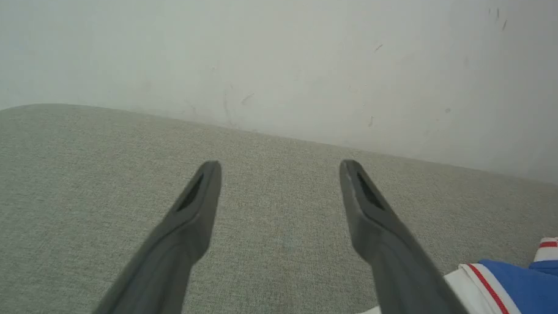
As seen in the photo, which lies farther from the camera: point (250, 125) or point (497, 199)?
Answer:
point (250, 125)
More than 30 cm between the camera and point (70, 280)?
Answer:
nope
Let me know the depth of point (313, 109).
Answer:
53.1 cm
